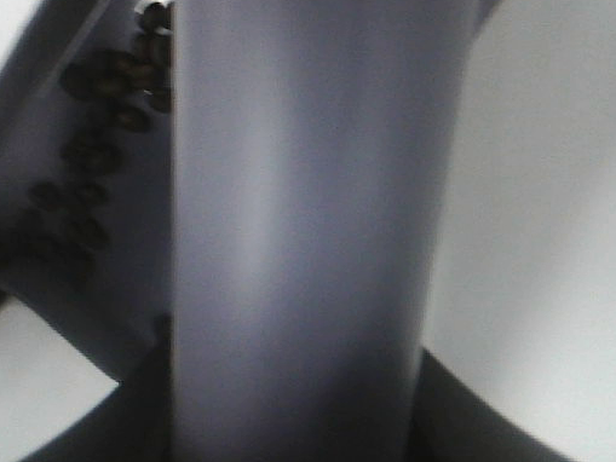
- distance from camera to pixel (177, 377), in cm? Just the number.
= 8.1
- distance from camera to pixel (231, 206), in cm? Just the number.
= 6.6
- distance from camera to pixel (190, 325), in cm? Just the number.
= 7.6
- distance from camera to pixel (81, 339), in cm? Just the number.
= 20.7
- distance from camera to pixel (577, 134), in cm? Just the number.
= 16.3
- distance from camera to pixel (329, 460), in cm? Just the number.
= 7.6
